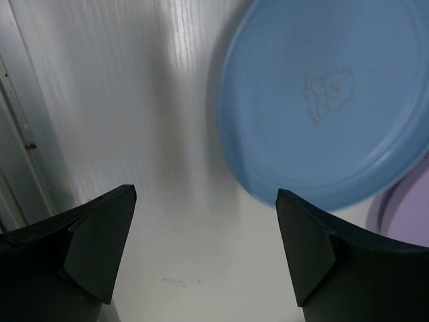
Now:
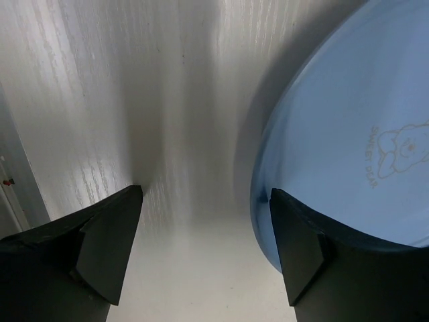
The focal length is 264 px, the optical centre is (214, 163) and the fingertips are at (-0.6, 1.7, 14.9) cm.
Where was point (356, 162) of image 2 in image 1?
[298, 104]
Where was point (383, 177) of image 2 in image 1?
[321, 116]
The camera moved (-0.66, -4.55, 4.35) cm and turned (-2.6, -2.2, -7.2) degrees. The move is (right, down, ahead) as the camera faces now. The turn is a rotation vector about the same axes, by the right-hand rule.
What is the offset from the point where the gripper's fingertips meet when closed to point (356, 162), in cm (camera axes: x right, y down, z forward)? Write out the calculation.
Match in image 1: (298, 104)
Lens distortion: small
Without the rotation = (298, 104) rotated by (2.6, 2.2, 7.2) degrees = (318, 102)
Shift in y = 102 - 162 = -60 px
Pixels from centre = 102 - 163 = -61 px
Depth = (focal length × move down - pixels from centre × move ahead) / shift = (264 × (-4.55) - (-61) × 4.35) / (-60) = (-1201.2 - (-265.35)) / (-60) = -935.85 / (-60) = 15.6 cm
Right of the camera = (x - centre x) × depth / focal length = (356 - 214) × 15.6 / 264 = 8.4 cm
Down from the camera = (y - centre y) × depth / focal length = (162 - 163) × 15.6 / 264 = -0.1 cm
Offset = (right, down, depth) - fingertips = (8.4, -0.1, 15.6) - (-0.6, 1.7, 14.9) = (9.0, -1.8, 0.7) cm
If I closed now, would that point be between the fingertips? no
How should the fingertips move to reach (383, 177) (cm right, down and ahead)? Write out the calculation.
Match in image 1: (321, 116)
Lens distortion: small
Without the rotation = (321, 116) rotated by (2.6, 2.2, 7.2) degrees = (340, 117)
Shift in y = 117 - 177 = -60 px
Pixels from centre = 117 - 163 = -46 px
Depth = (focal length × move down - pixels from centre × move ahead) / shift = (264 × (-4.55) - (-46) × 4.35) / (-60) = (-1201.2 - (-200.1)) / (-60) = -1001.1 / (-60) = 16.7 cm
Right of the camera = (x - centre x) × depth / focal length = (383 - 214) × 16.7 / 264 = 10.7 cm
Down from the camera = (y - centre y) × depth / focal length = (177 - 163) × 16.7 / 264 = 0.9 cm
Offset = (right, down, depth) - fingertips = (10.7, 0.9, 16.7) - (-0.6, 1.7, 14.9) = (11.3, -0.8, 1.8) cm
If I closed now, would that point be between the fingertips? no
